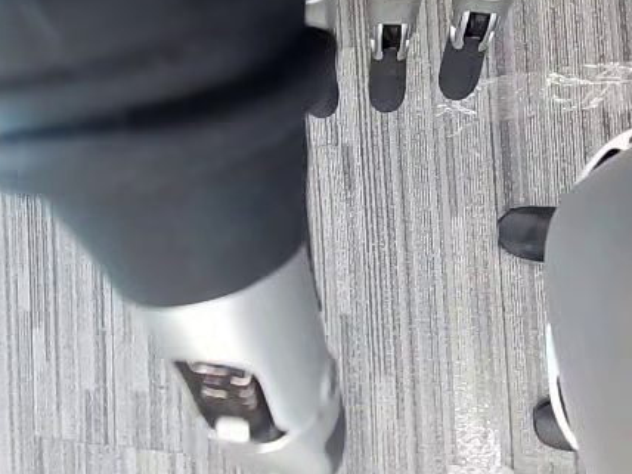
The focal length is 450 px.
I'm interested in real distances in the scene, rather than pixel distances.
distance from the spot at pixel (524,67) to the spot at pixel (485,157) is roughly 4.6in
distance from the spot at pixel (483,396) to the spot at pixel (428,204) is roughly 10.0in
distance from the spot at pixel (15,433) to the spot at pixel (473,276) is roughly 34.3in
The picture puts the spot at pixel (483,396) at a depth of 22.5in.
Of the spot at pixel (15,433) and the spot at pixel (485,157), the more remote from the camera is the spot at pixel (15,433).
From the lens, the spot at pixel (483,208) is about 21.8in away.
